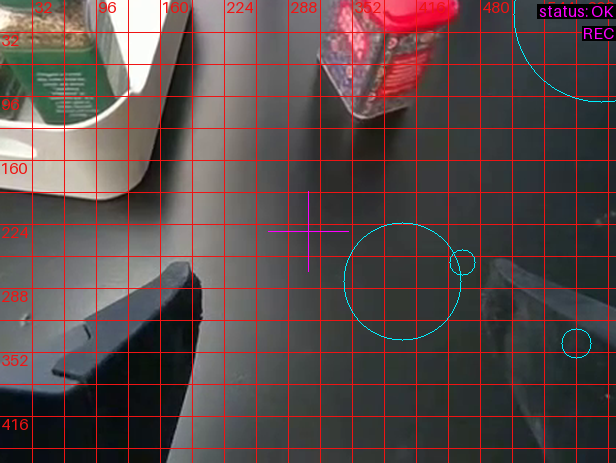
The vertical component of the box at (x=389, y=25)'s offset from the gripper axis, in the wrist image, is 0.060 m up.
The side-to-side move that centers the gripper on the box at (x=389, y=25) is 0.036 m to the right.
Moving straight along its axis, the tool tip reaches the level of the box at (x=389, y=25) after 0.161 m.
